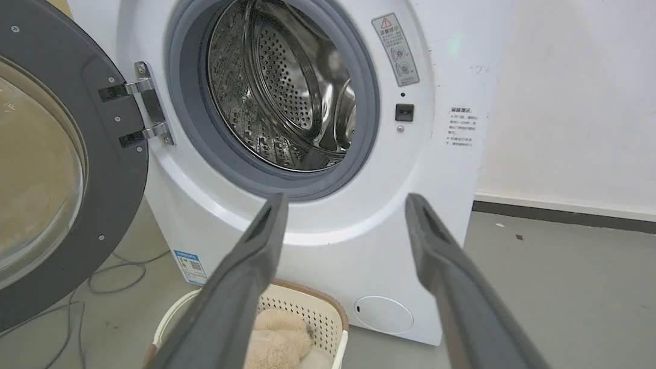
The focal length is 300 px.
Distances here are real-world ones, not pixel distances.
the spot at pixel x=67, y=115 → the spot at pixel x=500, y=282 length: 885 mm
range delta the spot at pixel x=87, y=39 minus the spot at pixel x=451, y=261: 318 mm
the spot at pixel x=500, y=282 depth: 691 mm
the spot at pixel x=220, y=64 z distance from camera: 545 mm
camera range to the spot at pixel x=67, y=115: 394 mm
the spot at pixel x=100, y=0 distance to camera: 415 mm
